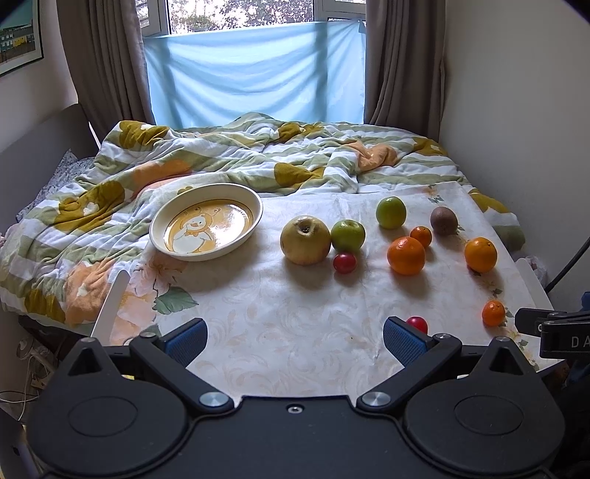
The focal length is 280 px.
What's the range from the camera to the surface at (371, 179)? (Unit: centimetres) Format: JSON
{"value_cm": 91.0}
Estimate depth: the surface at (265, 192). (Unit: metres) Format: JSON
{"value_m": 0.853}
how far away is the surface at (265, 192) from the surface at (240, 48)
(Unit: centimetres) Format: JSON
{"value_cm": 101.0}
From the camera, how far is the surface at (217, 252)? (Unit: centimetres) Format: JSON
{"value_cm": 37.0}
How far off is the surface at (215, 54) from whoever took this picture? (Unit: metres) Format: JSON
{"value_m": 1.170}
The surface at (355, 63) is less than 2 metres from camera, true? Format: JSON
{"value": true}
